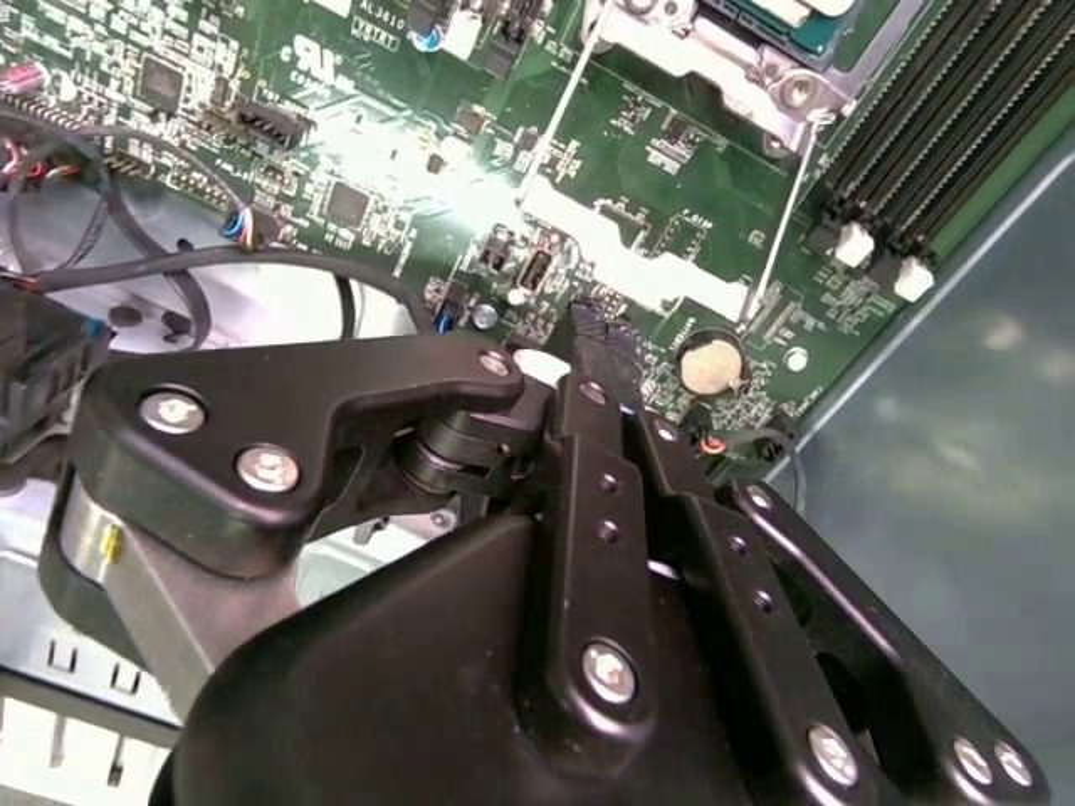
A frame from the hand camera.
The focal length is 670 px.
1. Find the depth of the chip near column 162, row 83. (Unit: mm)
184 mm
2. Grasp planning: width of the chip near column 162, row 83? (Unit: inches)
0.5 in
